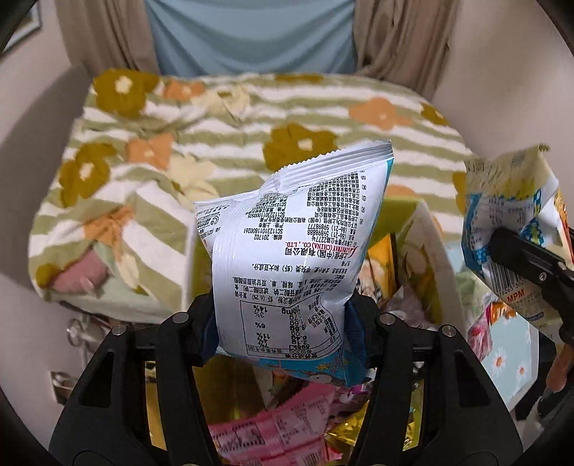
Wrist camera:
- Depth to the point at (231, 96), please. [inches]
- 30.0 inches
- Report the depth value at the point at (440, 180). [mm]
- 657 millimetres
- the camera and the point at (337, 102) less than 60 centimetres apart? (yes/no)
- No
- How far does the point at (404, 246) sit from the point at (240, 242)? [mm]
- 259 millimetres
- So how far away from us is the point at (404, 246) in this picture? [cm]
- 26.9 centimetres
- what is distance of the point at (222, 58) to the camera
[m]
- 0.996 metres
